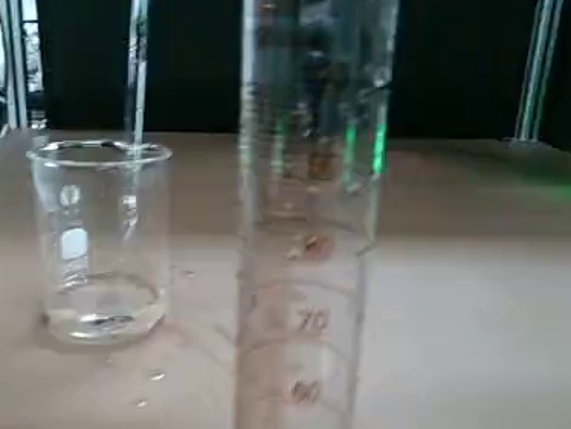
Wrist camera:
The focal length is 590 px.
The graduated cylinder at column 316, row 263 is how far from the spot at pixel column 544, row 12? In m, please. Answer in JSON. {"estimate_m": 1.4}
What's the camera depth reading for the spot at pixel column 52, row 41? In m, please. Answer in JSON. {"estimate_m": 1.3}
Estimate the extra distance from the camera to the spot at pixel column 180, row 77 compared with the graduated cylinder at column 316, row 263. In m, please. Answer in JSON. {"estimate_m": 1.2}
